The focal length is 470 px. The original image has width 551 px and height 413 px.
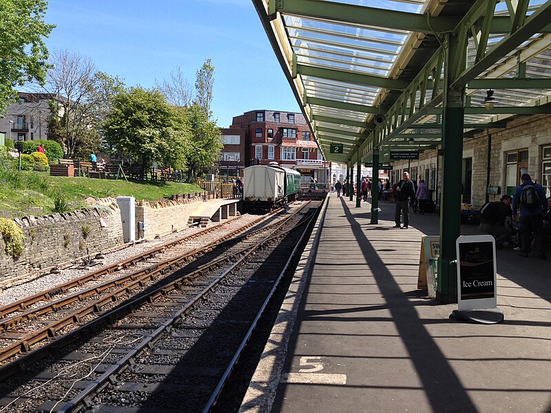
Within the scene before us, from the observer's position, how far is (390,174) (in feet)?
136

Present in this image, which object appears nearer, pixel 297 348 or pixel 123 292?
pixel 297 348

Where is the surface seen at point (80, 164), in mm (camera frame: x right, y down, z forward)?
(-10409, -2221, 25219)

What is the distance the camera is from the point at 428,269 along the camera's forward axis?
6.61 metres

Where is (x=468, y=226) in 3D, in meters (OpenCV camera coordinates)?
(6.24, 0.66, 15.34)

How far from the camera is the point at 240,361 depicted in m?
6.11

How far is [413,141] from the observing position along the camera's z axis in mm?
21734

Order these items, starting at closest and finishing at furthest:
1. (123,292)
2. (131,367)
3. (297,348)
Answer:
(297,348)
(131,367)
(123,292)

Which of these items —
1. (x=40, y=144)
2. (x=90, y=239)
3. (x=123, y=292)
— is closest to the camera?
(x=123, y=292)

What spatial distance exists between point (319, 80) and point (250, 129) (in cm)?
6269

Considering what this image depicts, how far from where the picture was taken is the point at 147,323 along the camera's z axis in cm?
758

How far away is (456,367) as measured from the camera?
4.17 m

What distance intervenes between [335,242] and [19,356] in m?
8.32

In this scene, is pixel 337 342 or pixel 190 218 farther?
pixel 190 218

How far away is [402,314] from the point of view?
230 inches

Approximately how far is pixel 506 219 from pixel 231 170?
62593 mm

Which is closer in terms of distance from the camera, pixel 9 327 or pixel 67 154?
pixel 9 327

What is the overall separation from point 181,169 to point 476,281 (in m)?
27.2

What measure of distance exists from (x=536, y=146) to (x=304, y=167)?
6099 cm

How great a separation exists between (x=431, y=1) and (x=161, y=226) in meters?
16.4

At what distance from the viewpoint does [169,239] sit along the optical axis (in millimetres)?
18703

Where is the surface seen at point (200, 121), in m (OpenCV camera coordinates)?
(-6.84, -7.78, 43.28)

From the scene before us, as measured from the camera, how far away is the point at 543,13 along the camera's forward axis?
12.5ft
